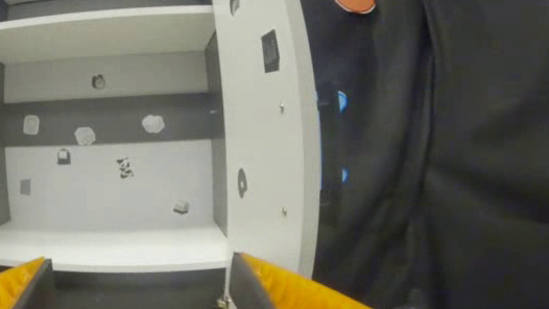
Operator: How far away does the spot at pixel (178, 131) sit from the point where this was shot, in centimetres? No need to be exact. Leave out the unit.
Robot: 64
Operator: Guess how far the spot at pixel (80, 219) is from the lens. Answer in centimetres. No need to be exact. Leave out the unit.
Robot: 59
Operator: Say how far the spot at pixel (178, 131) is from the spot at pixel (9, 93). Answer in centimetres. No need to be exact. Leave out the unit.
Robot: 37
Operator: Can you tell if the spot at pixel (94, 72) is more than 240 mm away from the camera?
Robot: Yes.
